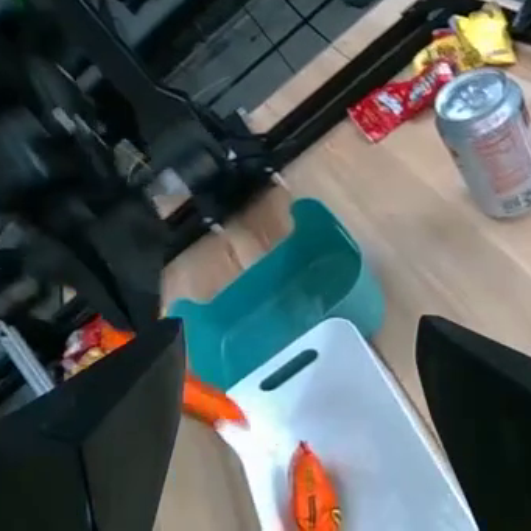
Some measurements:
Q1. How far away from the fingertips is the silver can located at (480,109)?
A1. 325 millimeters

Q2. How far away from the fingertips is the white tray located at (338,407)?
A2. 348 millimeters

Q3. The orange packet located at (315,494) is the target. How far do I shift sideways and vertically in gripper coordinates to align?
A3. right 29 millimeters, down 245 millimeters

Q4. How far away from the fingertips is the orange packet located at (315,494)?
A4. 312 millimeters

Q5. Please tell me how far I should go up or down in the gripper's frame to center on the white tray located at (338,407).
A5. down 222 millimeters

